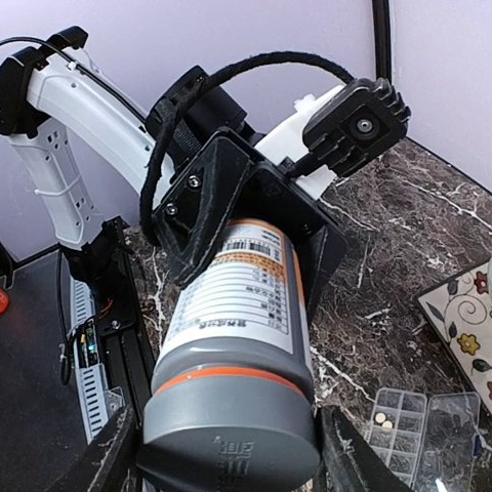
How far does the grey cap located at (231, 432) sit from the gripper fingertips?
~2.4cm
